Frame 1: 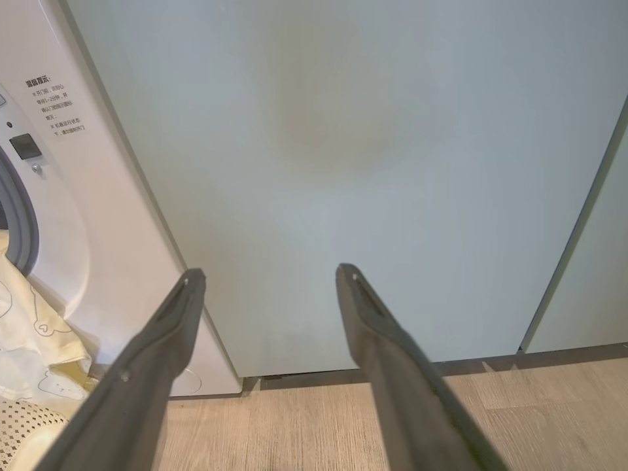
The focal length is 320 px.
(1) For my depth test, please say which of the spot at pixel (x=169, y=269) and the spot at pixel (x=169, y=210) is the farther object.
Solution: the spot at pixel (x=169, y=269)
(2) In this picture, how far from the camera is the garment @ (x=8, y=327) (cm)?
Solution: ~37.4 cm
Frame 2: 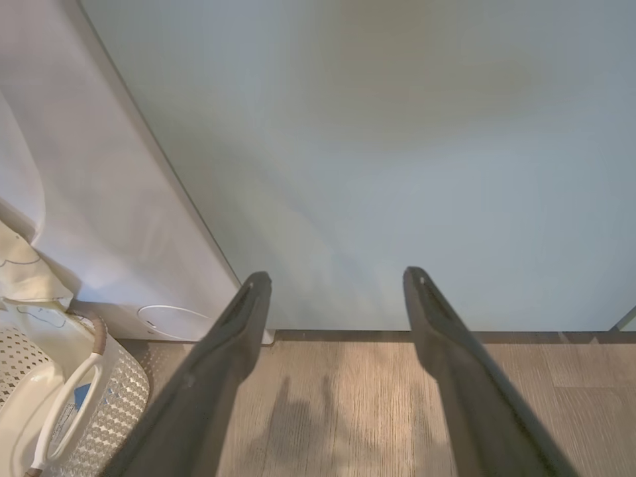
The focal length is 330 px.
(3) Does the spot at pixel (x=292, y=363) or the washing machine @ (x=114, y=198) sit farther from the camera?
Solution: the spot at pixel (x=292, y=363)
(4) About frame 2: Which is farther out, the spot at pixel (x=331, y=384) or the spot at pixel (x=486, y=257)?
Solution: the spot at pixel (x=331, y=384)
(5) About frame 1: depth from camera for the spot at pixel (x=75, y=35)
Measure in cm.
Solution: ~20.7 cm
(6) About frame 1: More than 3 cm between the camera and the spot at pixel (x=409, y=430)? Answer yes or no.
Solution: yes
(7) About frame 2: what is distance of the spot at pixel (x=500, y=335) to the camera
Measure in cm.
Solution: ~45.4 cm
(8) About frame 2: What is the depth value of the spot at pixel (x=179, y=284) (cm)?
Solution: ~36.4 cm
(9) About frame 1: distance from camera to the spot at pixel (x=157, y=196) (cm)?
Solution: ~29.1 cm
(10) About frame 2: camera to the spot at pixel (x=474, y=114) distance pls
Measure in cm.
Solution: ~18.1 cm
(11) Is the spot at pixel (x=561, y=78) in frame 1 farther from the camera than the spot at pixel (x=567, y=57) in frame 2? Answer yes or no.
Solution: yes
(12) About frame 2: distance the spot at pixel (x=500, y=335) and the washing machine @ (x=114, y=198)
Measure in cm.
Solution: ~50.3 cm
